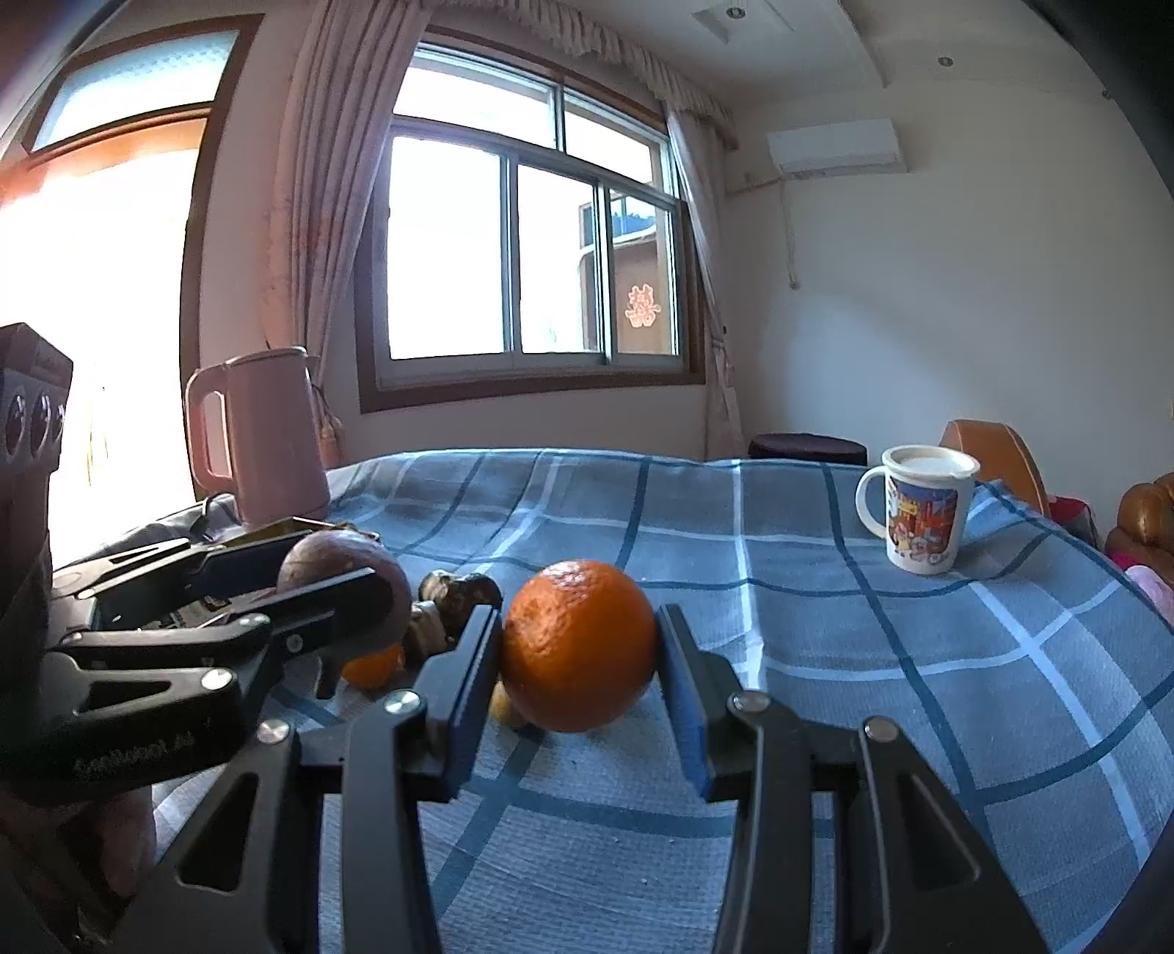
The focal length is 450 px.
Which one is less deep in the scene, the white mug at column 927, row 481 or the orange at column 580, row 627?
the orange
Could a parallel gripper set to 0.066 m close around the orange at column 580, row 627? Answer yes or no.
yes
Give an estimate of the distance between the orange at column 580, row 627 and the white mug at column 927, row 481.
33.3 cm
